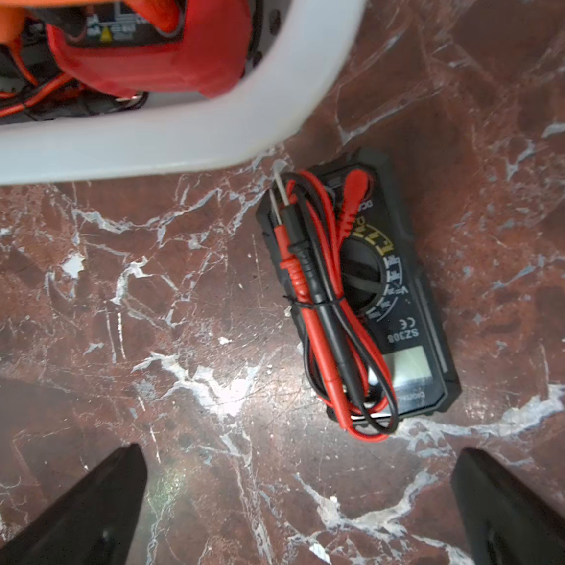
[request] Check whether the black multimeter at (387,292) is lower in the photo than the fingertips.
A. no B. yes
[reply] A.
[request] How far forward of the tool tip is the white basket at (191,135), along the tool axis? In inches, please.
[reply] 0.7 inches
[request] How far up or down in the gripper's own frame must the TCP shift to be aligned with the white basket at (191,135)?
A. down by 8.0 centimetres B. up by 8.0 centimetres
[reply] B.
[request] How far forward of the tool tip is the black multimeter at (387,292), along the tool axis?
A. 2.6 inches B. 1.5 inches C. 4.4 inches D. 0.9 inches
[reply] A.
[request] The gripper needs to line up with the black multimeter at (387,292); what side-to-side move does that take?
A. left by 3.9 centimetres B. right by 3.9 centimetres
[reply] B.
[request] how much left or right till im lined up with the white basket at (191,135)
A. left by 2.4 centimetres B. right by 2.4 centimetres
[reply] A.
